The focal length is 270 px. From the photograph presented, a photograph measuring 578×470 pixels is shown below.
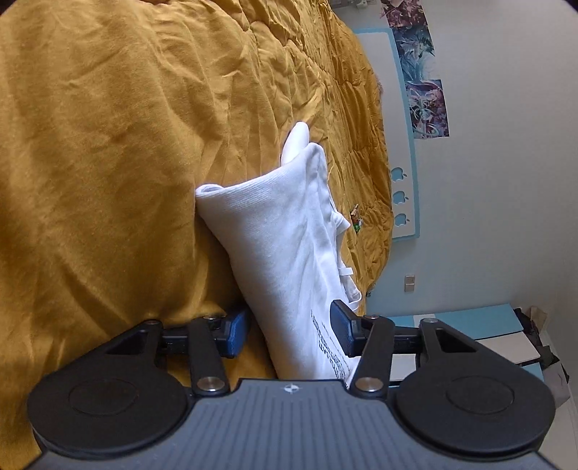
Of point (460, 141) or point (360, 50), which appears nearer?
point (360, 50)

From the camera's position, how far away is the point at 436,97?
1.447 meters

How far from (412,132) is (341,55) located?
843 millimetres

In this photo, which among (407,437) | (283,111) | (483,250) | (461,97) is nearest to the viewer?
(407,437)

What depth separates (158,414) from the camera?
0.045 m

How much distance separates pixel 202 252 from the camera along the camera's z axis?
10.8 centimetres

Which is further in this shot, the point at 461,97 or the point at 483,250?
the point at 483,250

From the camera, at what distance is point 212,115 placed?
116mm

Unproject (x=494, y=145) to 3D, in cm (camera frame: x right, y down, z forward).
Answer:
(148.2, -70.0, 146.2)

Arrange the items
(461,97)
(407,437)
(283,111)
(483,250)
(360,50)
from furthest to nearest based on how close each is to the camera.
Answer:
(483,250), (461,97), (360,50), (283,111), (407,437)

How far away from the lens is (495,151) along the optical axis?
147.6 centimetres

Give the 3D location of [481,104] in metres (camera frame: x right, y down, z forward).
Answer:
(1.335, -0.965, 1.357)

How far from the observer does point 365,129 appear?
129.0 cm

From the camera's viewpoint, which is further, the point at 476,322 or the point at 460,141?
the point at 476,322

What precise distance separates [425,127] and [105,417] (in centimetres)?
198.7

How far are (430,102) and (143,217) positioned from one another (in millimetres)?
1956

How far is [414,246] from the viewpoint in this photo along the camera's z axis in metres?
1.985

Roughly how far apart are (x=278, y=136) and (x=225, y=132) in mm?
89

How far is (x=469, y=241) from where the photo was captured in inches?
72.61

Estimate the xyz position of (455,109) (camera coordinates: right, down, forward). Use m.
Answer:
(1.137, -0.911, 1.442)

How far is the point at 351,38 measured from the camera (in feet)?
3.538

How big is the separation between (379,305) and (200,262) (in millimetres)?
2442

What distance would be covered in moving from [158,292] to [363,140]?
142.2 centimetres
